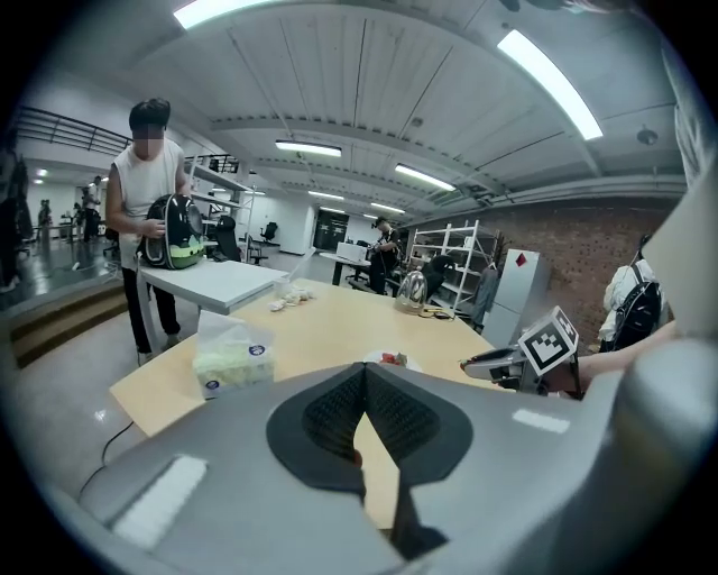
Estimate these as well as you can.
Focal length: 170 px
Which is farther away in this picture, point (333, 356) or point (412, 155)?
Point (412, 155).

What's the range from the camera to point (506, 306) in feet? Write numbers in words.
Six feet.

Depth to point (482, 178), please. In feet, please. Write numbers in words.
Eight feet.

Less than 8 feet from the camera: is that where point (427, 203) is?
No.

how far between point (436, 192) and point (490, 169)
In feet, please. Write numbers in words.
Five feet.

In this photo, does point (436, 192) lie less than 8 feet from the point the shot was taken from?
No.

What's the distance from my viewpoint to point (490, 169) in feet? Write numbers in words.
Seven feet.

